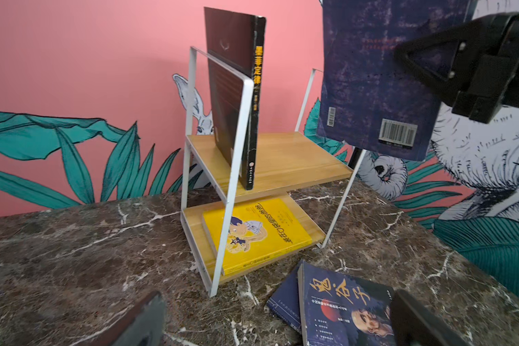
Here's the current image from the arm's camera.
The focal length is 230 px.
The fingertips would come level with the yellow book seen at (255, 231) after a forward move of 33 cm.
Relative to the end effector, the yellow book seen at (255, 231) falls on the left.
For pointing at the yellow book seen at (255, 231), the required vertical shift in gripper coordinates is down.
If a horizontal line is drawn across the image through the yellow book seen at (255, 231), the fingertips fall below it.
